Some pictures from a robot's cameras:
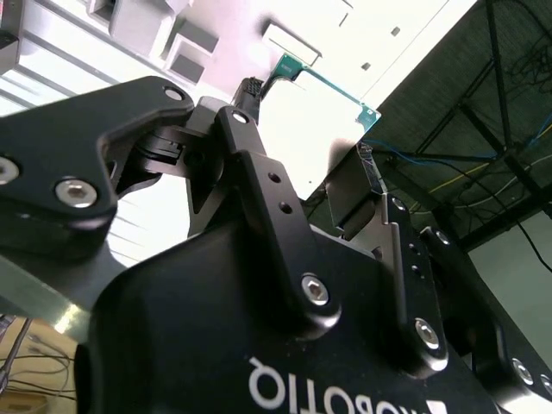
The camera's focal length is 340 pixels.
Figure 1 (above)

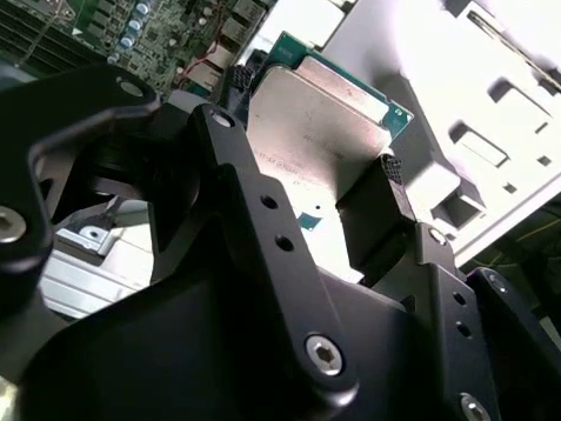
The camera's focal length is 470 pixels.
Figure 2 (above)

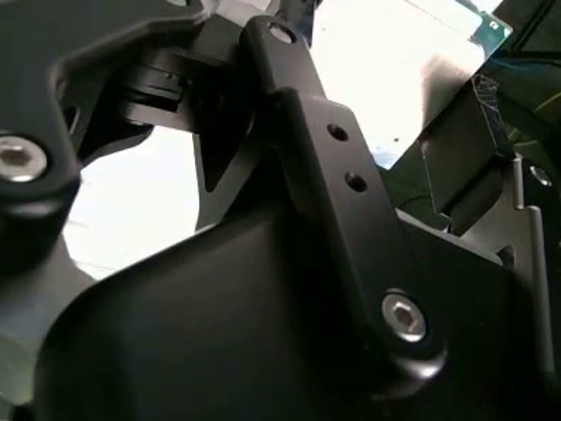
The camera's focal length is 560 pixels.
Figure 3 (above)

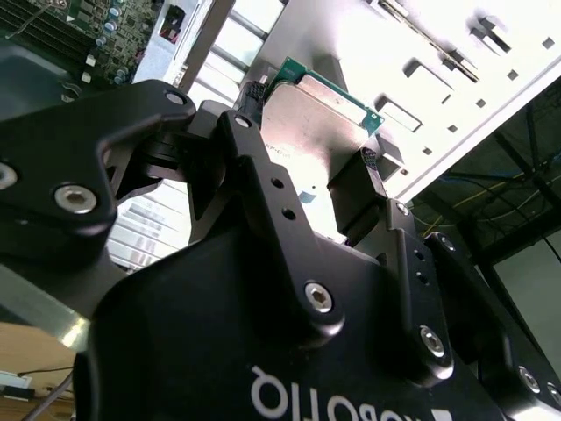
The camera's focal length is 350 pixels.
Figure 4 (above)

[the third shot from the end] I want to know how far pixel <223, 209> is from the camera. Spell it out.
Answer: Nine centimetres
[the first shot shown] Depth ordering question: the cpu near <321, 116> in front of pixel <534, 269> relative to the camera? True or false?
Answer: True
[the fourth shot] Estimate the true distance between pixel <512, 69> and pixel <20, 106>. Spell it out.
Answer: Fifty-one centimetres
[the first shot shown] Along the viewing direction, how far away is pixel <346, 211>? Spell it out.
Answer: Fifteen centimetres
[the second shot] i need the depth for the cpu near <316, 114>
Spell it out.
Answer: Fifteen centimetres
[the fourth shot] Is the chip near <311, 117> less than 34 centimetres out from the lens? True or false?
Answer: True
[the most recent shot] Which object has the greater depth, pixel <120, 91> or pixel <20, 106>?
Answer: Pixel <20, 106>
